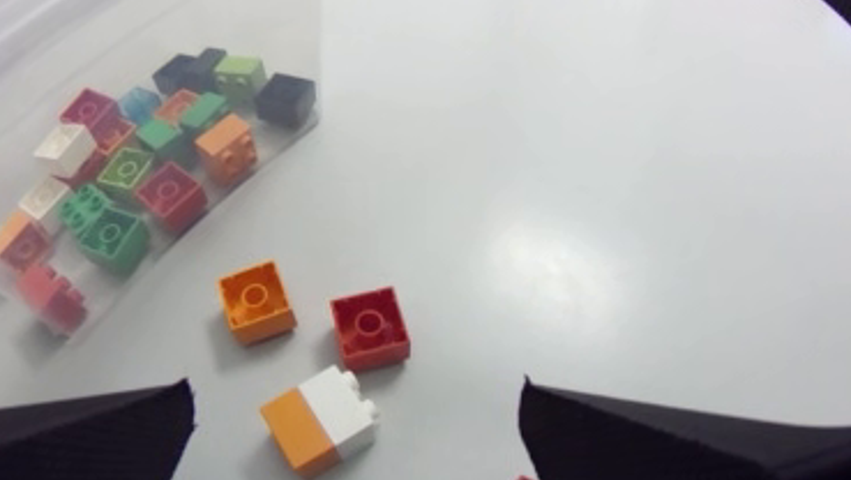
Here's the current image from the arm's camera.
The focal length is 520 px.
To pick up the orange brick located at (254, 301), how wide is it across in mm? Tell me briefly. About 34 mm, judging by the image.
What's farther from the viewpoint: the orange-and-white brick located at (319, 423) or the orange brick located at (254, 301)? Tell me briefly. That would be the orange brick.
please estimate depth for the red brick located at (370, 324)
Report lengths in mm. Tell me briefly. About 250 mm from the camera.
